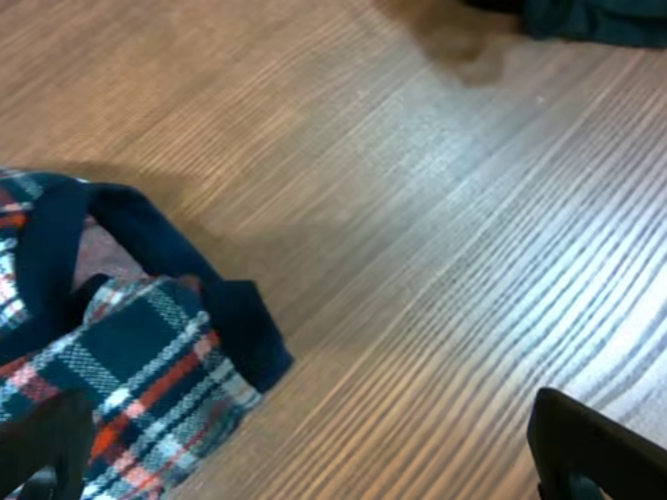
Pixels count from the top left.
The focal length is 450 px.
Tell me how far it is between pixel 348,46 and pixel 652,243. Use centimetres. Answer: Best guess: 23.2 centimetres.
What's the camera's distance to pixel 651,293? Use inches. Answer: Its depth is about 11.5 inches.
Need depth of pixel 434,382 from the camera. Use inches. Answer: Around 10.0 inches.
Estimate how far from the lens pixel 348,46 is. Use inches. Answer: 10.8 inches from the camera.
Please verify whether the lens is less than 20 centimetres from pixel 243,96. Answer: No
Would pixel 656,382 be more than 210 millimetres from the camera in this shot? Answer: Yes
